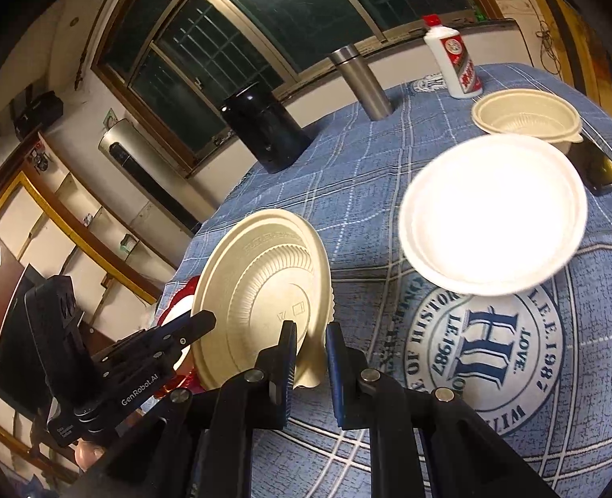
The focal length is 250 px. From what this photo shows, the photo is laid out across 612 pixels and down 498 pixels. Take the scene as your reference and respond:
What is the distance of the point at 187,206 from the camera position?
1.973 m

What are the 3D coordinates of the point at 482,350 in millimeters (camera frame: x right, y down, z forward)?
(113, 63, 117)

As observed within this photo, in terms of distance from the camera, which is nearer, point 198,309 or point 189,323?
point 189,323

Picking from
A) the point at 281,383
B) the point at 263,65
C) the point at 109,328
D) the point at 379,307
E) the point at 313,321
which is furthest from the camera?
the point at 109,328

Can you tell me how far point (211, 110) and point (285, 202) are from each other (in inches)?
68.77

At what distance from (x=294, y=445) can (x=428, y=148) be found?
0.380 m

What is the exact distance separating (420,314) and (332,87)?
56.62 inches

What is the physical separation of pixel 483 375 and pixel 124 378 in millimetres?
226

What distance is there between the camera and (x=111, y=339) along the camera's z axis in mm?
1576

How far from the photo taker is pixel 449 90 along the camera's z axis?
366mm

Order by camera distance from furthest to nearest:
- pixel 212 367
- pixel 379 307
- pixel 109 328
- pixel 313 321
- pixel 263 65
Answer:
pixel 109 328
pixel 263 65
pixel 379 307
pixel 212 367
pixel 313 321

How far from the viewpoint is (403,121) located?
0.399 metres

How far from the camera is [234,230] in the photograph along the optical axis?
0.668 feet

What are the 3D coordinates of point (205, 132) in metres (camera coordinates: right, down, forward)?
(-0.866, -1.023, 1.844)

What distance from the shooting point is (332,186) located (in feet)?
1.213

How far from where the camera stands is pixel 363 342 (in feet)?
0.616

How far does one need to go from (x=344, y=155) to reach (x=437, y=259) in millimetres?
337

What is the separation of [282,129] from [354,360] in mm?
591

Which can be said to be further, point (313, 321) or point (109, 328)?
point (109, 328)

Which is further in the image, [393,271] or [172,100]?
[172,100]

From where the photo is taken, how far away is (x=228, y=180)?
2.065m

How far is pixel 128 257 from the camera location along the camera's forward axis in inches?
71.22

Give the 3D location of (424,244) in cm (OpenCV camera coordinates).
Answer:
(8.9, -0.5, 17.0)
